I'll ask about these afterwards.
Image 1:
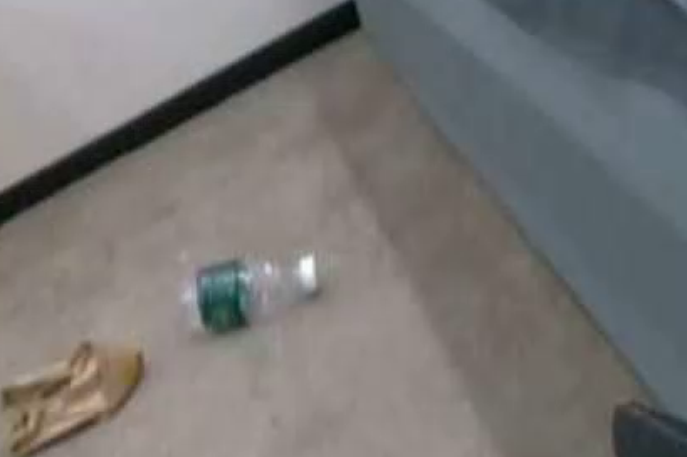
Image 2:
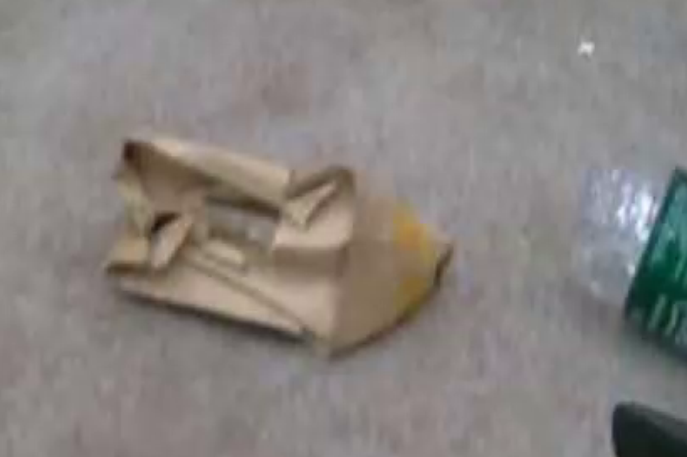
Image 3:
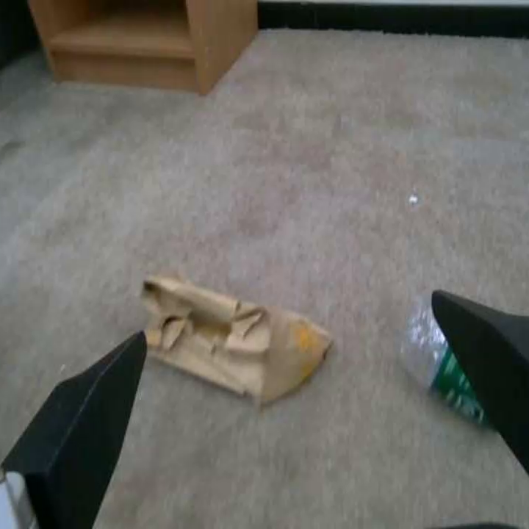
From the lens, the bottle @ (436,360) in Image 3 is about eleven inches away.
